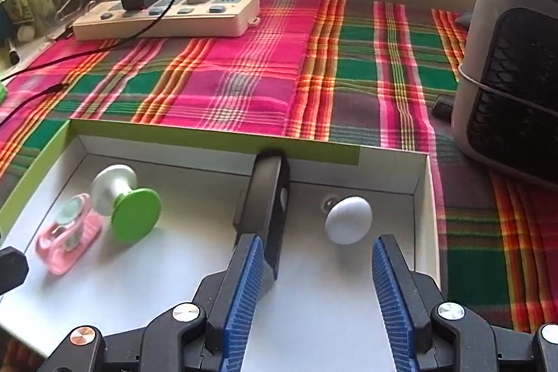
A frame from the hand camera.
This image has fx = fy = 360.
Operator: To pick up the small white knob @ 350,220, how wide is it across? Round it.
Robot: 1 inch.
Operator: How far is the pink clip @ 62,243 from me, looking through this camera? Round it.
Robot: 6 inches.
